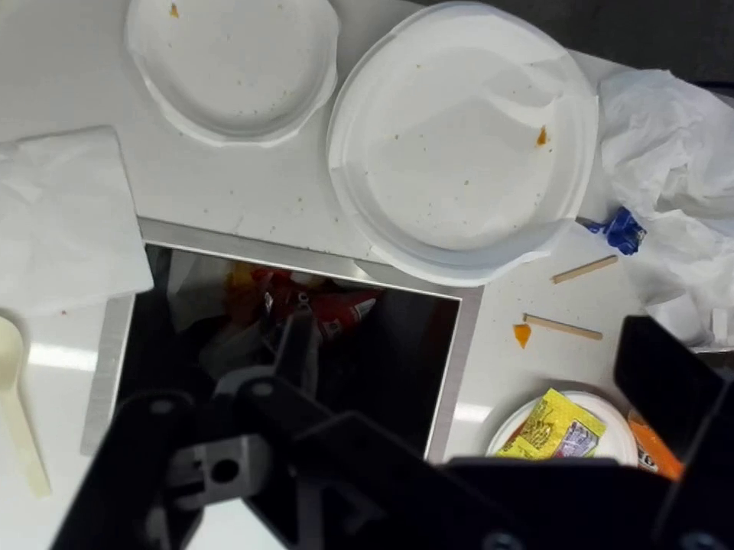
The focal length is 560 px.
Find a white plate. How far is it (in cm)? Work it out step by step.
Location: (235, 59)
Edges: (141, 73), (336, 73)
Span in pixels = 336 - 141 = 195 px
True span ≈ 13.6 cm
Distance from the camera = focal length · true span / span in pixels = 560 · 13.6 / 195 = 39.1 cm
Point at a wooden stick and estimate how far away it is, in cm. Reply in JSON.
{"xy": [530, 319], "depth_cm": 48.3}
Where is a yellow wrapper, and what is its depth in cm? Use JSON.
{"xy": [560, 430], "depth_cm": 48.9}
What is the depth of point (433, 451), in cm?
48.3
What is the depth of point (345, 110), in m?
0.415
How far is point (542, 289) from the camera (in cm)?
48.4
